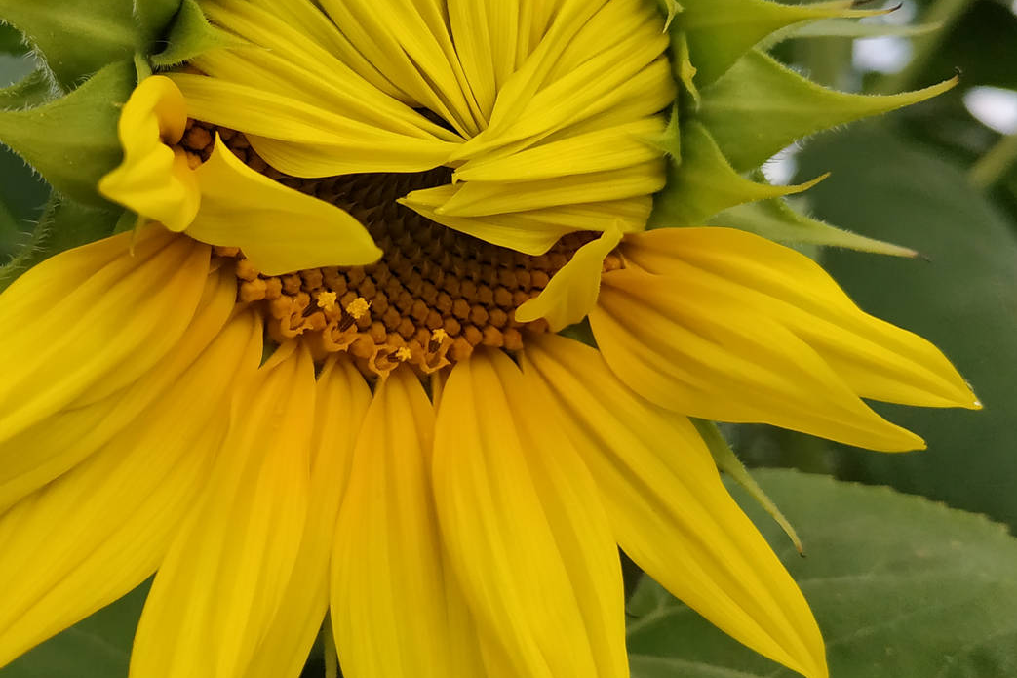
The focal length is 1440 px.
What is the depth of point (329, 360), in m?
0.251
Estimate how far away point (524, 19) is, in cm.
24.0
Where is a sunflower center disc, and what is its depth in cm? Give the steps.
Location: (398, 287)
Endpoints: (181, 144), (619, 264)
Apparent size = √((619 - 181)² + (264 - 144)²) = 454 px
Real size ≈ 8.1 cm
Distance = focal length · real size / apparent size = 1440 · 8.1 / 454 = 25.7 cm
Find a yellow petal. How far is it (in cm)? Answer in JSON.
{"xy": [279, 641], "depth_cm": 21.9}
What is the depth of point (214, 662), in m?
0.208
